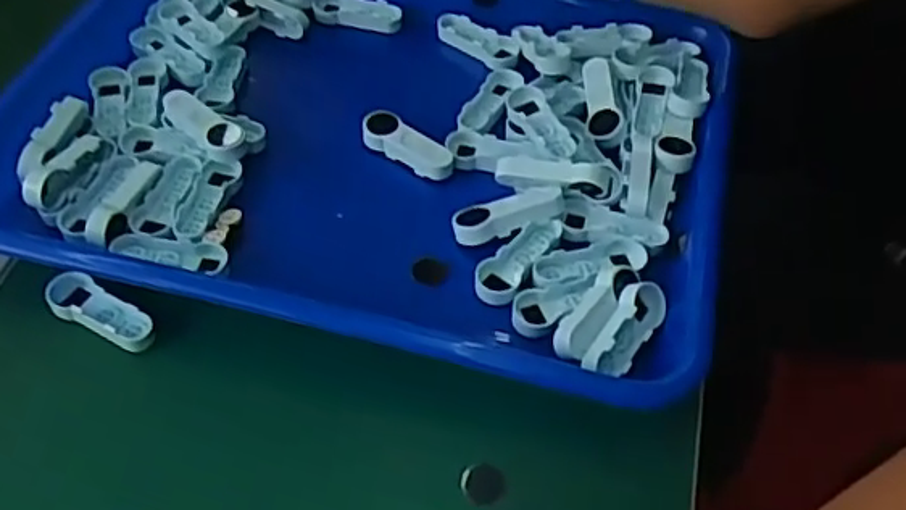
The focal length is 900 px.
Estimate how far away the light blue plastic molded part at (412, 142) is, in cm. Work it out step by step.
Opposite edges: (362, 120), (452, 171)
Actual size ≈ 4.9 cm
Apparent size = sqrt((452 - 362)^2 + (171 - 120)^2) = 103 px
Depth = focal length * actual size / apparent size = 900 * 4.9 / 103 = 42.8 cm
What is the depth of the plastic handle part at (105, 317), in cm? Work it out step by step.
Opposite edges: (47, 283), (154, 336)
Actual size ≈ 4.8 cm
Apparent size = sqrt((154 - 47)^2 + (336 - 283)^2) = 119 px
Depth = focal length * actual size / apparent size = 900 * 4.8 / 119 = 36.3 cm
